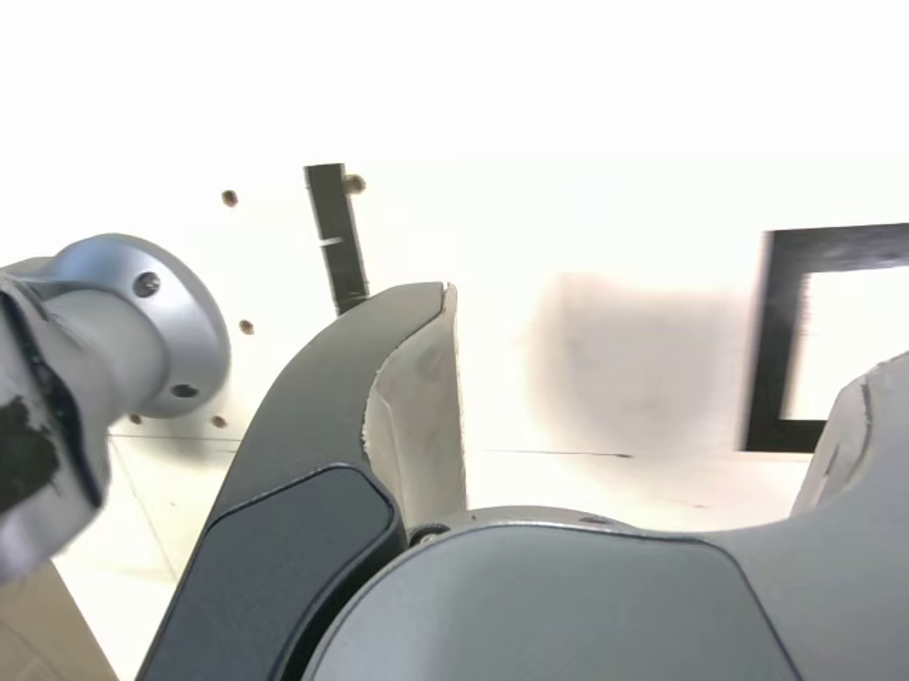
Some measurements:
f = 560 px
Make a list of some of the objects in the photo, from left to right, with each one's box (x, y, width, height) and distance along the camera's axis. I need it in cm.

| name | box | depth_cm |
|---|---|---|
| black tape strip | [304, 163, 65, 152] | 25.2 |
| black square frame | [743, 224, 166, 229] | 22.0 |

